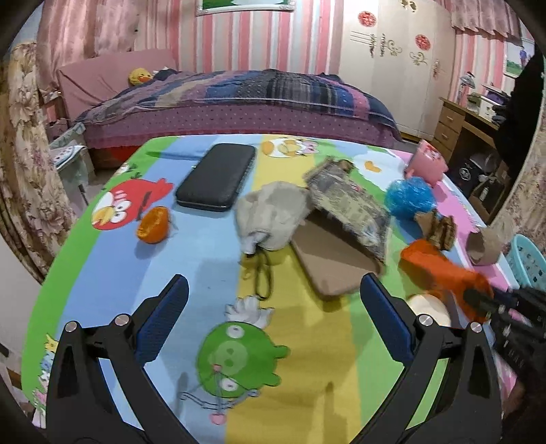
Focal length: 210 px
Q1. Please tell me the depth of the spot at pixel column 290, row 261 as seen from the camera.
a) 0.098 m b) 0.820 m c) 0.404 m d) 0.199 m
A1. d

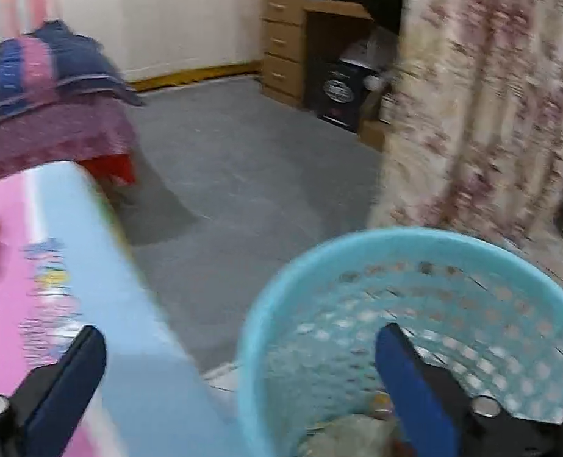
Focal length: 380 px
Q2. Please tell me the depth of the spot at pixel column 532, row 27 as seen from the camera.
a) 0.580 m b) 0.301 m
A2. a

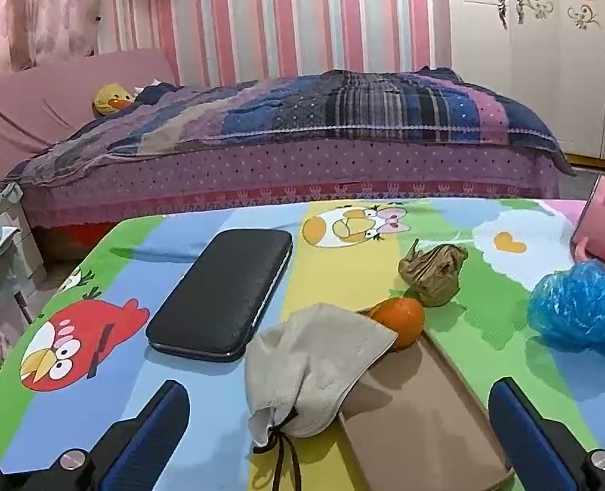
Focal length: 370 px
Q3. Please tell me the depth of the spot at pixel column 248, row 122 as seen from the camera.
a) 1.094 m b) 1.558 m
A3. a

